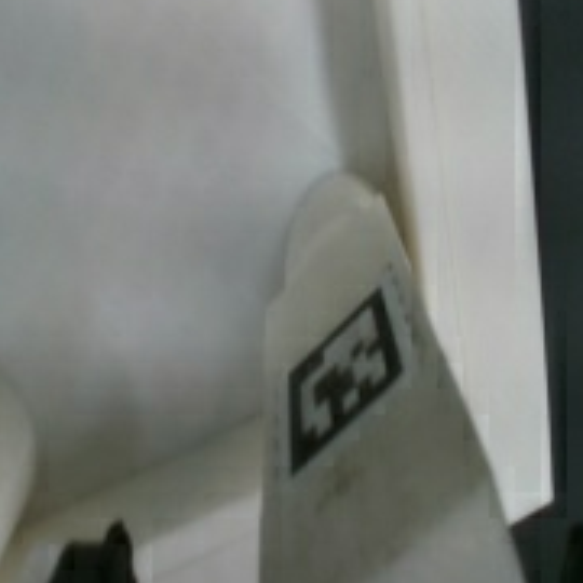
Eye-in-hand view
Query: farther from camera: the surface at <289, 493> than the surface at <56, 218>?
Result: No.
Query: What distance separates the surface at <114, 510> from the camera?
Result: ~6.2 in.
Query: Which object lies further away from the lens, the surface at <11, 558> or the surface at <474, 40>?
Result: The surface at <11, 558>.
